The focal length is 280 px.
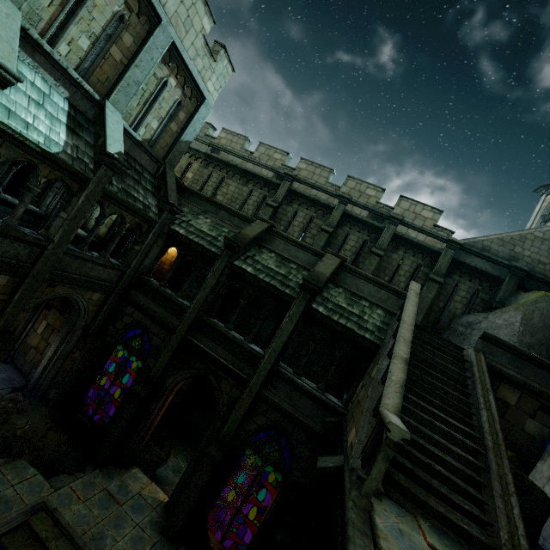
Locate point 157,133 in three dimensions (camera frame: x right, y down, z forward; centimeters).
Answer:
(-491, -591, 1150)

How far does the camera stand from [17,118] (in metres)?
6.55

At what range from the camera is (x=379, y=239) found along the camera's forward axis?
1409 centimetres

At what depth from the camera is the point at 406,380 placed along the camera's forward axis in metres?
7.74

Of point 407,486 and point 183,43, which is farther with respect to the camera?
point 183,43

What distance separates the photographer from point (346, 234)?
48.9ft

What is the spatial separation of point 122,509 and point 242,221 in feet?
37.3

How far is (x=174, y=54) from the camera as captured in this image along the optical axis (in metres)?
10.3

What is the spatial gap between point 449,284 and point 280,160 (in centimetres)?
1139

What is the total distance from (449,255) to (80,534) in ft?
55.4

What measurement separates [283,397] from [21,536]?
7.59 metres

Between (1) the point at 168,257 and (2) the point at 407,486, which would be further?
(1) the point at 168,257

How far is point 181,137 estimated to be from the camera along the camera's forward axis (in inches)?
477

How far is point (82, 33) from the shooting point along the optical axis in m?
7.86

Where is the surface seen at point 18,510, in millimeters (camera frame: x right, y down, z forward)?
(-6814, 6266, 7305)

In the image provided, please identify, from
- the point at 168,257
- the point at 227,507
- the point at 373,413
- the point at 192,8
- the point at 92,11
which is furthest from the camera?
the point at 168,257

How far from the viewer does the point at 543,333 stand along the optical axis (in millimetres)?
10484

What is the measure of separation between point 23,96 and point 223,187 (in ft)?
36.0

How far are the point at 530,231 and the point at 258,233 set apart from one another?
12762 mm

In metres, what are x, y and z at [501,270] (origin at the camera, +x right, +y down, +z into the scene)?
(10.39, -0.22, 12.62)

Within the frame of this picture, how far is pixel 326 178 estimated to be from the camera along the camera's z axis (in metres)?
15.6

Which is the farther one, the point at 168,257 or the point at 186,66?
the point at 168,257

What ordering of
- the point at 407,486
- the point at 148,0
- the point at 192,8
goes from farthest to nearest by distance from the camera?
the point at 192,8 > the point at 148,0 > the point at 407,486
